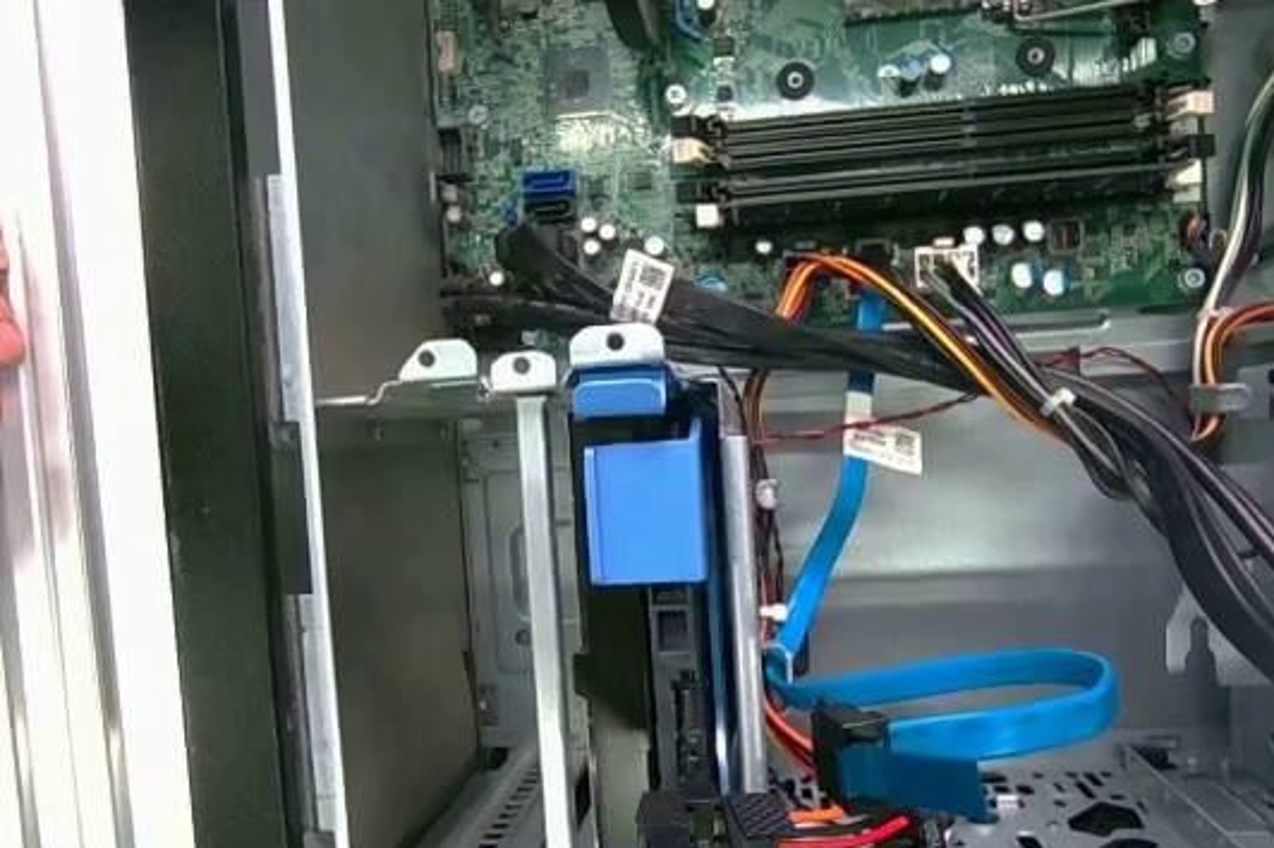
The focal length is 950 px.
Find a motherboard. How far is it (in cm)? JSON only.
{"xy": [717, 77], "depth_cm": 31.0}
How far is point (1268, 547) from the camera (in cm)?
21.7
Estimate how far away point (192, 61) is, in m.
0.17
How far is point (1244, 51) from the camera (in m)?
0.30
